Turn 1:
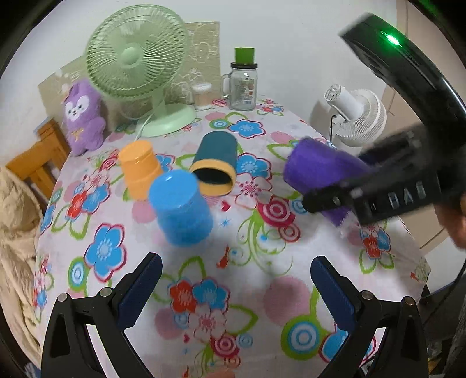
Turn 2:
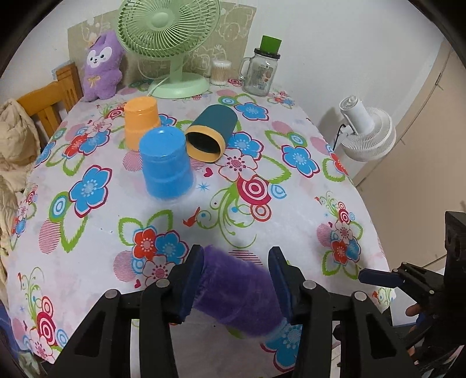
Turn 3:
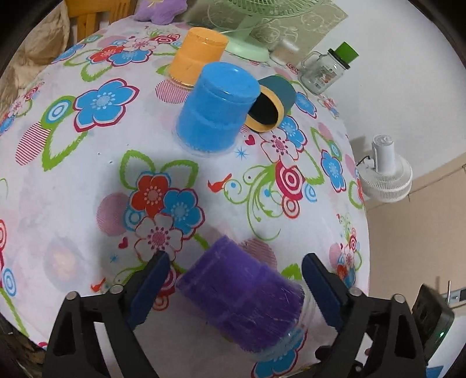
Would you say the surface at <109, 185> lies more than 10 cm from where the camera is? Yep
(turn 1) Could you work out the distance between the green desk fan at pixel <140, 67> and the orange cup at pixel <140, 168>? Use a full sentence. As the crow flies, the green desk fan at pixel <140, 67> to the orange cup at pixel <140, 168> is 20.5 cm.
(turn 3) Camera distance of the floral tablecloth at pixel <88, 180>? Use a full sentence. The floral tablecloth at pixel <88, 180> lies at roughly 12.0 cm from the camera.
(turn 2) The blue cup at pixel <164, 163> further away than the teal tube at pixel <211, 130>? Nope
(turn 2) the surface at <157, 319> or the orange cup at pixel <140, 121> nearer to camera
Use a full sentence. Comparing how far the surface at <157, 319> and the orange cup at pixel <140, 121> are from the camera, the nearer is the surface at <157, 319>.
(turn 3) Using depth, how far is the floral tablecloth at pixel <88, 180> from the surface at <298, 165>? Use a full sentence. The 3D distance between the floral tablecloth at pixel <88, 180> and the surface at <298, 165> comes to 25.7 cm.
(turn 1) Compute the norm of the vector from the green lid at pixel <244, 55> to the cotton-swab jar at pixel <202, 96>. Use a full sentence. distance from the green lid at pixel <244, 55> to the cotton-swab jar at pixel <202, 96> is roughly 16.9 cm
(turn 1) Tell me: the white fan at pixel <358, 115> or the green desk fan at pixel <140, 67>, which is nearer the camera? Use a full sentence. Between the white fan at pixel <358, 115> and the green desk fan at pixel <140, 67>, the lens is nearest to the green desk fan.
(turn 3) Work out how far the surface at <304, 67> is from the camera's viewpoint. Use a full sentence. The depth of the surface at <304, 67> is 36.3 cm.
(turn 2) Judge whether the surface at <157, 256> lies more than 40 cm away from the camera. Nope
